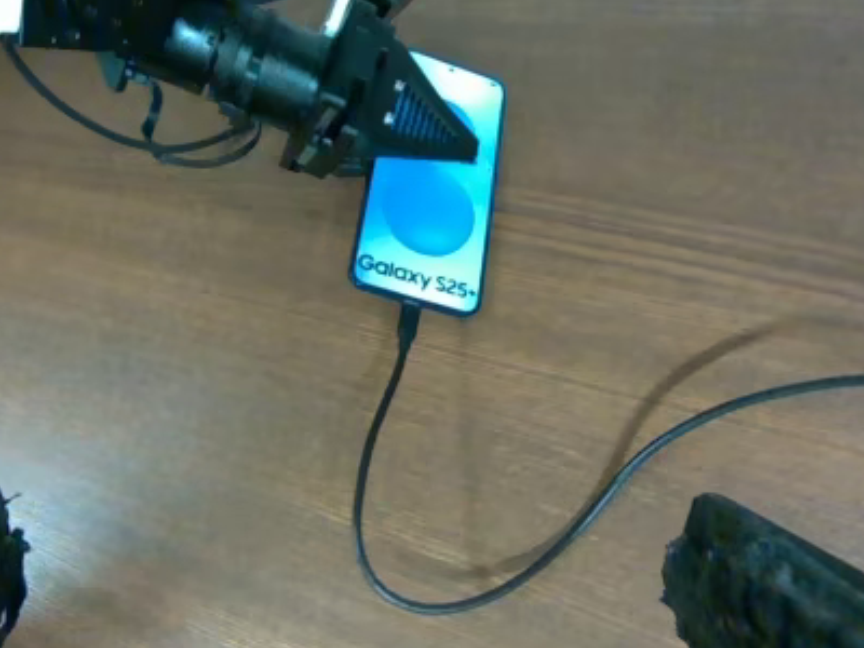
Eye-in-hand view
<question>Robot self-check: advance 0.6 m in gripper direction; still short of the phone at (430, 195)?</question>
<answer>no</answer>
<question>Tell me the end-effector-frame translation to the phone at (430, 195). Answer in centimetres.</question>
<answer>right 4.5 cm, down 6.3 cm, forward 32.2 cm</answer>
